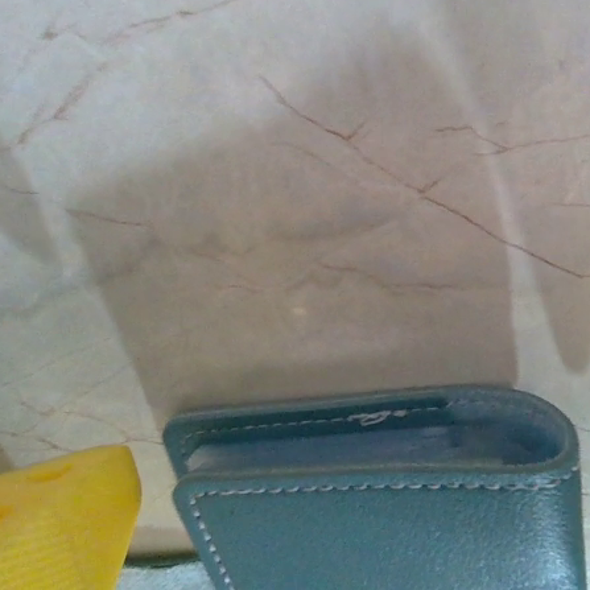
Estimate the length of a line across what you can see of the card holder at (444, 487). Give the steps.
Physical size ~ 6.6 cm
Opposite edges: (176, 488), (580, 488)
Apparent size = 580 - 176 = 404 px
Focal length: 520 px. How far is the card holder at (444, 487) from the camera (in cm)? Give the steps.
Depth = focal length * physical size / apparent size = 520 * 6.6 / 404 = 8.5 cm
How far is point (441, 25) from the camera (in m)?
0.075
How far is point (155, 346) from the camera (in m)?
0.101
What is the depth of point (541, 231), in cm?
8.5
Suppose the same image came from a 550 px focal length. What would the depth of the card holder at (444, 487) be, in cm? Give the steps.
Depth = focal length * physical size / apparent size = 550 * 6.6 / 404 = 9.0 cm
